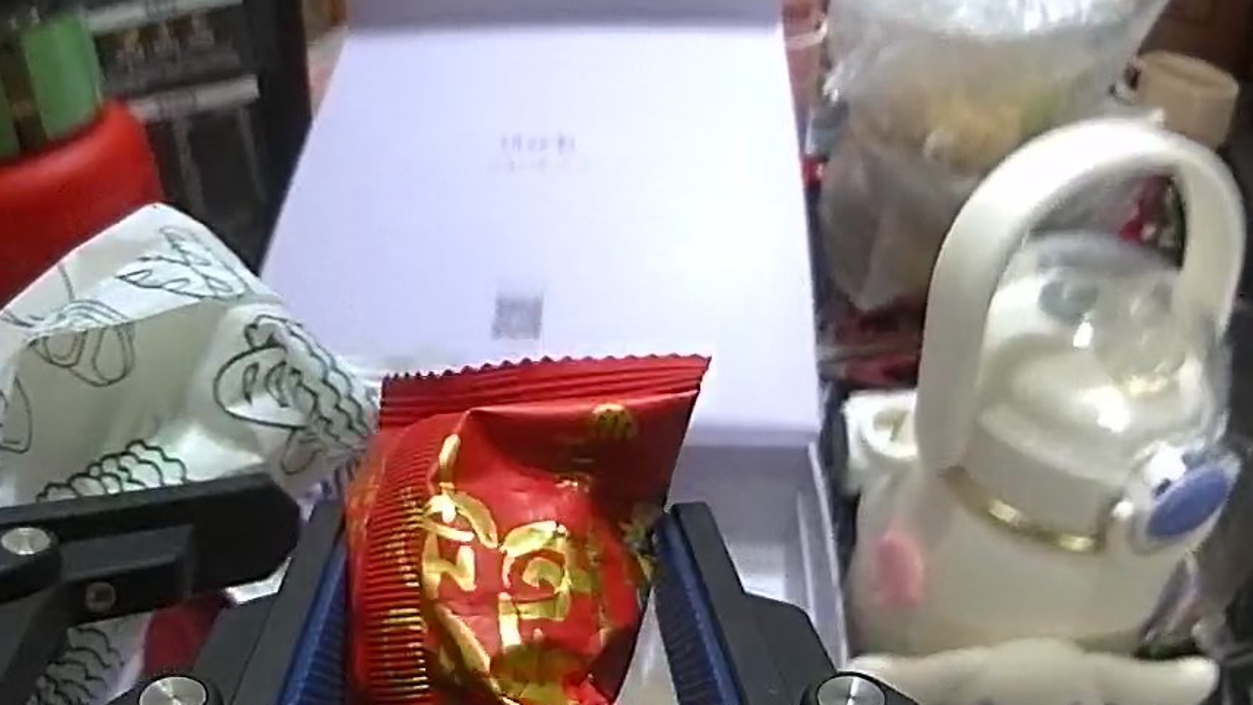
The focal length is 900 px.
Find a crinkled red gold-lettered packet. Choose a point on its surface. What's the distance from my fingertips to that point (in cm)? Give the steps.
Where the fingertips would meet: pixel (519, 534), depth ≈ 12.9 cm
Crinkled red gold-lettered packet: pixel (510, 492), depth ≈ 10.6 cm
Ahead = object depth − fingertip depth = 10.6 − 12.9 = -2.3 cm
Right of the fingertips ≈ -0.1 cm
Down from the fingertips ≈ -1.2 cm
Straight-line distance = √(ahead² + right² + down²) = √((-2.3)² + (-0.1)² + (-1.2)²) = 2.6 cm
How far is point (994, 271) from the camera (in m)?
0.166
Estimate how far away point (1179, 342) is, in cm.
16.7
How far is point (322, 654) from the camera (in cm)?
9.0
